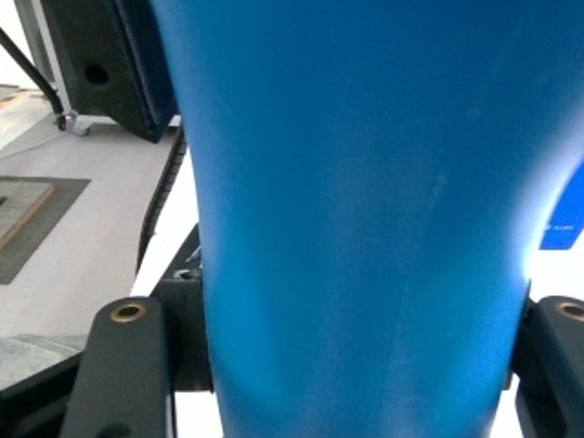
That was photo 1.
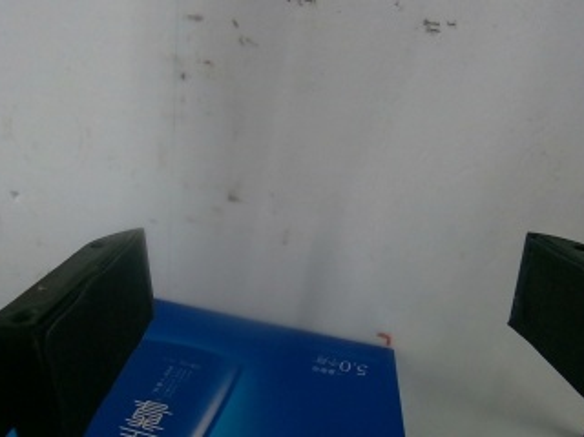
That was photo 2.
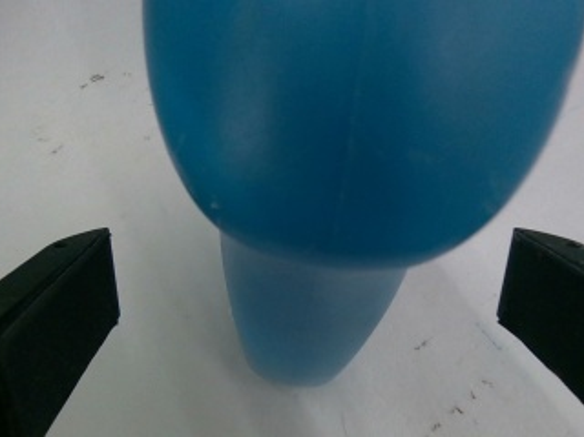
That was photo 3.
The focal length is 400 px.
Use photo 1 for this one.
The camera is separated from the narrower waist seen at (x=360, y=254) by 5.1cm.
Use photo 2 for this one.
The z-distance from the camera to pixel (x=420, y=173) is 22.5cm.
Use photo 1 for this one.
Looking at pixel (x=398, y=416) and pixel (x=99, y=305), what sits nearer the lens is pixel (x=398, y=416).
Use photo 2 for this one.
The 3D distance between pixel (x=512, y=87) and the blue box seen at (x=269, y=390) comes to 20.4cm.
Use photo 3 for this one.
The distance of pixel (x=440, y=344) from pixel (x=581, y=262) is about 11.2cm.
